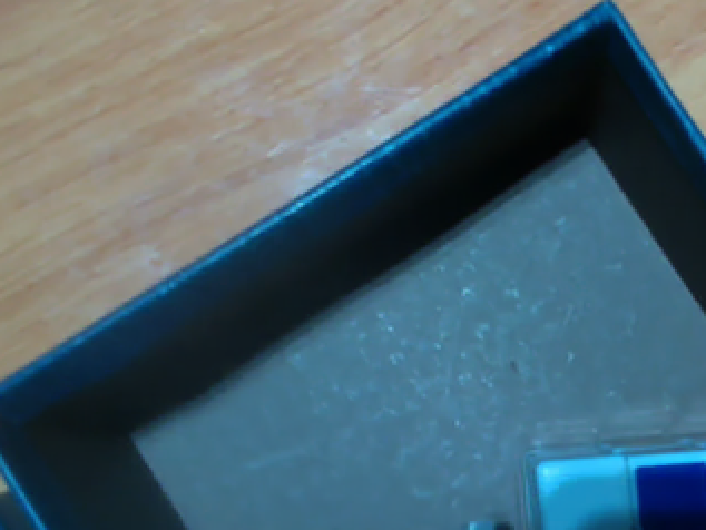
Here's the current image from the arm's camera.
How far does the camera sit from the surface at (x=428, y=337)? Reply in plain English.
Roughly 259 millimetres from the viewpoint.
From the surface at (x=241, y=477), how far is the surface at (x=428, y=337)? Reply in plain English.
roughly 59 millimetres
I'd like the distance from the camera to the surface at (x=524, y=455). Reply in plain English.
252 millimetres, roughly.
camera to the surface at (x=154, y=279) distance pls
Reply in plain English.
I'd estimate 272 millimetres.
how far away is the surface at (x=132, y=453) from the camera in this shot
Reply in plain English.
Around 260 millimetres.
